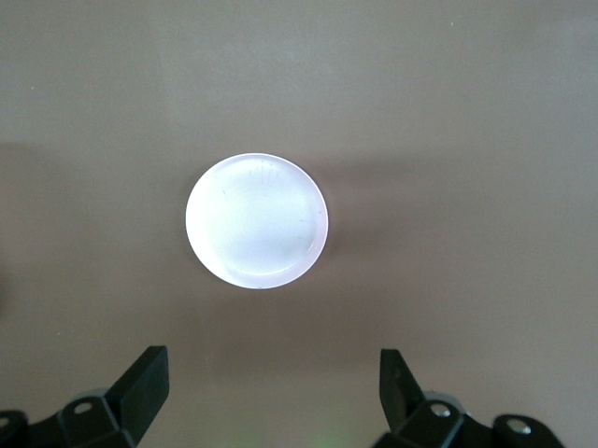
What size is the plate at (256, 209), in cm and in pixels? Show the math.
Actual span ≈ 18.4 cm
Edge pixels: (186, 220), (327, 220)
Apparent span = 327 − 186 = 141 px
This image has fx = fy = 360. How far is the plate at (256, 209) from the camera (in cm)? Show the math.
Distance = focal length × actual span ÷ apparent span = 360 × 18.4 ÷ 141 = 47.0 cm
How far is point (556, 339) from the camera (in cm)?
55.4
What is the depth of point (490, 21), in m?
0.423
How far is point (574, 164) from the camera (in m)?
0.475
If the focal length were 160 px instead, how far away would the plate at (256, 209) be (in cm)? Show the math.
Distance = focal length × actual span ÷ apparent span = 160 × 18.4 ÷ 141 = 20.9 cm
